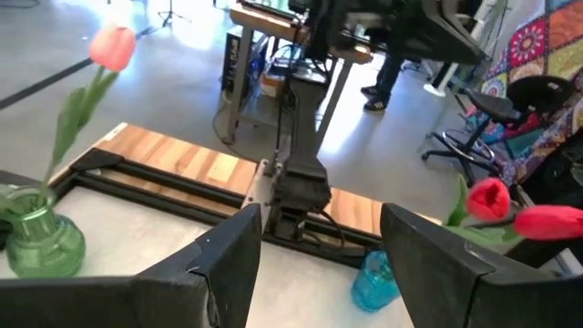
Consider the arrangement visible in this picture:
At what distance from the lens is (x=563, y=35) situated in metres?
2.237

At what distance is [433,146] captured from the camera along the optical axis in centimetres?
274.5

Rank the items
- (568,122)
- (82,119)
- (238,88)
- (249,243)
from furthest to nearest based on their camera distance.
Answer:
(568,122), (238,88), (82,119), (249,243)

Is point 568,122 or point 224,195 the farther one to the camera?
point 568,122

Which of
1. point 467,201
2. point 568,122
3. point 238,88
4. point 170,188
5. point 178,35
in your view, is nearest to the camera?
point 467,201

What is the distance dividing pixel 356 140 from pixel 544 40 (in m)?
1.722

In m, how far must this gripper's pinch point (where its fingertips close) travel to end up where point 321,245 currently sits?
0.420

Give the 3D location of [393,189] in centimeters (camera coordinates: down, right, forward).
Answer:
(16.6, 71.2, 211.1)

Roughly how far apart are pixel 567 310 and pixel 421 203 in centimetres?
221.5

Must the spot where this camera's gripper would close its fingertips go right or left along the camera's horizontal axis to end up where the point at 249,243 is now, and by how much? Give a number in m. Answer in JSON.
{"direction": "left", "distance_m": 0.024}

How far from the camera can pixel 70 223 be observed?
0.365m

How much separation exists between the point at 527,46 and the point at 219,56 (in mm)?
2819

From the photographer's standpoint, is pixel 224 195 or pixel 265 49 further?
pixel 265 49

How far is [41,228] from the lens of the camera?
32.1 cm

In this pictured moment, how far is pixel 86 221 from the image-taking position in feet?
1.482

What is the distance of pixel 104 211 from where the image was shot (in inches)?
18.60

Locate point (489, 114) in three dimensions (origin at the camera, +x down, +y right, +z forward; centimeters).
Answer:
(-38.8, 144.2, 216.2)

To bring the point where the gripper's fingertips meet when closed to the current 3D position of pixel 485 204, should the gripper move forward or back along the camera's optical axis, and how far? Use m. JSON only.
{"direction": "forward", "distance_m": 0.120}

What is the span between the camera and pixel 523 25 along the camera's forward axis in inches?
102.45

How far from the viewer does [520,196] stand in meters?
2.301

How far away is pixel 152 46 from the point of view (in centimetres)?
280.7

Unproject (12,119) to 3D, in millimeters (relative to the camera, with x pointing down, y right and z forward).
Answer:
(-269, -1617, 1673)

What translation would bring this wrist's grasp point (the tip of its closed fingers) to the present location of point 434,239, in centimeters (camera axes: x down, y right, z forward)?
(-0.1, 2.6, -3.4)

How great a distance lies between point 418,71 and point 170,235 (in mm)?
4498

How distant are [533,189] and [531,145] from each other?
345 mm

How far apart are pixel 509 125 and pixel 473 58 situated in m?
2.410

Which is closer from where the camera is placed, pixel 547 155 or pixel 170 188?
pixel 170 188
